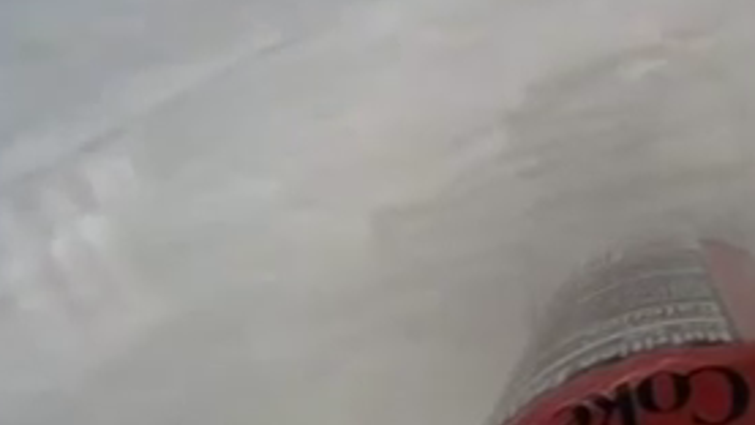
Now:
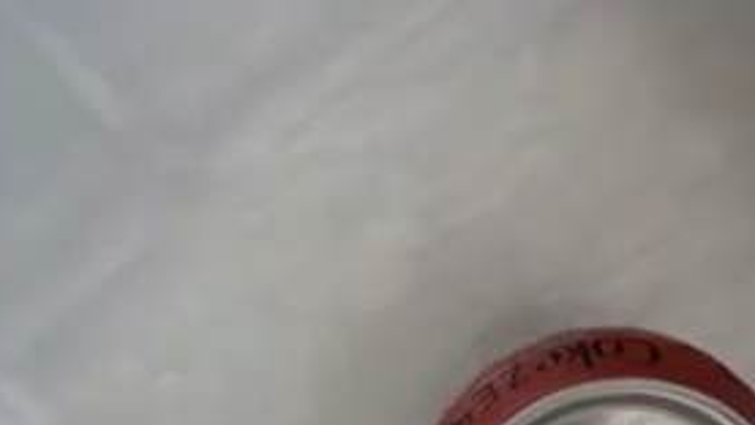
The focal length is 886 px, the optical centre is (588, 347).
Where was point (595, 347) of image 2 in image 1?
moved
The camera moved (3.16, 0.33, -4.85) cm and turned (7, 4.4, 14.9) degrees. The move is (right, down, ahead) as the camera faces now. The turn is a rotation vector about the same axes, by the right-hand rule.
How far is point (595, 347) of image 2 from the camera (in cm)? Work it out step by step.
Match in image 1: it moved, so can't triangulate
Depth by eye ≈ 13.5 cm
